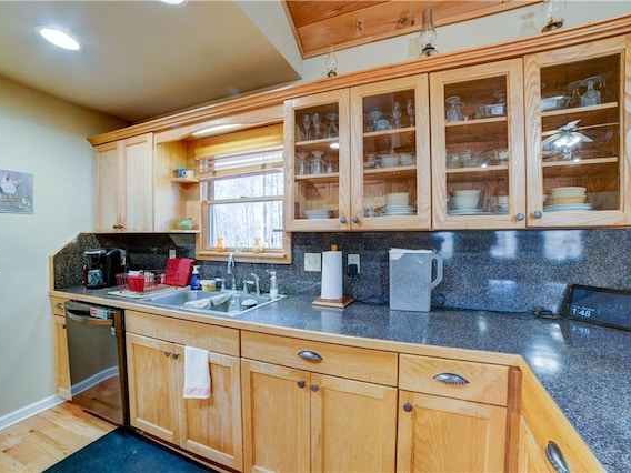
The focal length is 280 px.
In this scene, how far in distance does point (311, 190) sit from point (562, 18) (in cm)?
148

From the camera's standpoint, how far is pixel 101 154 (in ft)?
8.05

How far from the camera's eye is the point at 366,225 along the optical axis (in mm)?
1472

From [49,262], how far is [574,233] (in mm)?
3411

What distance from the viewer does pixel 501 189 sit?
1368 millimetres

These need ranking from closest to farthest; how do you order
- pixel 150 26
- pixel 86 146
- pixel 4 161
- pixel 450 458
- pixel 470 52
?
pixel 450 458 < pixel 470 52 < pixel 150 26 < pixel 4 161 < pixel 86 146

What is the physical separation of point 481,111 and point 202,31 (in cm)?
151

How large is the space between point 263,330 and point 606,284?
5.31ft

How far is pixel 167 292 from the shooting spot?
82.0 inches

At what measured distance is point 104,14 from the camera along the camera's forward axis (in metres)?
1.43

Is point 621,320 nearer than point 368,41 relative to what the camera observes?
Yes

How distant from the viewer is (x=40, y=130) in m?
2.15

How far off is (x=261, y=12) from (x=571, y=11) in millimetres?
1572

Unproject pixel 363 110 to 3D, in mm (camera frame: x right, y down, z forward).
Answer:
(260, -671, 1502)

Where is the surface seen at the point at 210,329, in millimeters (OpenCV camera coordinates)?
(-533, 474, 1456)

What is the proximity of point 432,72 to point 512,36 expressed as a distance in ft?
1.83

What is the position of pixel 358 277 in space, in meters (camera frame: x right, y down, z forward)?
(0.27, 0.25, 1.76)

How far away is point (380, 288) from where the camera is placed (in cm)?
171

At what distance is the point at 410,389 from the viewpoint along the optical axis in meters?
1.06

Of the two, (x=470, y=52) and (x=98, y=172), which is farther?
(x=98, y=172)

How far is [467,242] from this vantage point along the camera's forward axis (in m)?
1.54

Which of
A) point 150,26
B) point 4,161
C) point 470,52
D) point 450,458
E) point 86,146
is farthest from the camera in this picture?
point 86,146
